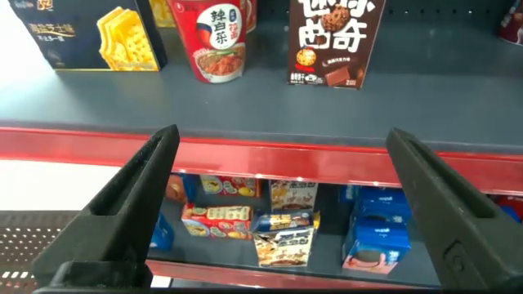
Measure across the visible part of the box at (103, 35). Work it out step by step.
Real span ≈ 15.7 cm
Edge pixels: (31, 35), (159, 35)
Span in pixels = 159 - 31 = 128 px
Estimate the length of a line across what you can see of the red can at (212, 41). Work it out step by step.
Real span ≈ 6.8 cm
Edge pixels: (182, 41), (244, 41)
Span in pixels = 244 - 182 = 62 px
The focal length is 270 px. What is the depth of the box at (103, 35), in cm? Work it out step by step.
Distance = focal length · real span / span in pixels = 270 · 15.7 / 128 = 33.1 cm
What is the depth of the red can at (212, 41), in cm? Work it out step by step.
Distance = focal length · real span / span in pixels = 270 · 6.8 / 62 = 29.6 cm
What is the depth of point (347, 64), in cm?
29.9
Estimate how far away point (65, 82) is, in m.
0.351
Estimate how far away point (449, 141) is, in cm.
27.5
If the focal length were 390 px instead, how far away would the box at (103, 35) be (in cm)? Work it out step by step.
Distance = focal length · real span / span in pixels = 390 · 15.7 / 128 = 47.8 cm
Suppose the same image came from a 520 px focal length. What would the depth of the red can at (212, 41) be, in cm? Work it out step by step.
Distance = focal length · real span / span in pixels = 520 · 6.8 / 62 = 57.0 cm
